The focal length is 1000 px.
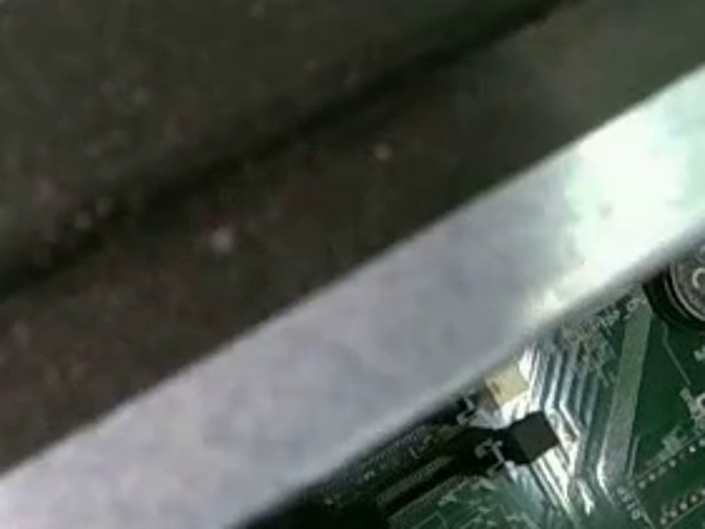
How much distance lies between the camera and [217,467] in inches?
1.24

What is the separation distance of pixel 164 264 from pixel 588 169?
0.015m

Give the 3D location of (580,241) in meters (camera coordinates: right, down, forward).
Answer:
(0.008, -0.001, 0.035)

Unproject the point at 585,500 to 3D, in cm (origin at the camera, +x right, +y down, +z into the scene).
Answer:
(4.3, 4.3, 19.2)

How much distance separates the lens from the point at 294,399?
0.032 m

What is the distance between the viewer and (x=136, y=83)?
31mm

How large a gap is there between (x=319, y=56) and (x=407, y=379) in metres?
0.011

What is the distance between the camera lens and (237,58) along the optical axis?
0.032 meters

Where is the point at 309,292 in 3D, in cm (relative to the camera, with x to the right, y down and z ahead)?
(-0.1, 0.1, 3.3)

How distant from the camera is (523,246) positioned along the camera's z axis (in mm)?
35

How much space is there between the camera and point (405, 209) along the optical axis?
34mm

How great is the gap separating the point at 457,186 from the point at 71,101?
0.013 metres

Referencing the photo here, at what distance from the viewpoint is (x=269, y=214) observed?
33 mm

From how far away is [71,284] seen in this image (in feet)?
0.101

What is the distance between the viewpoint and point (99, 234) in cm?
3.1
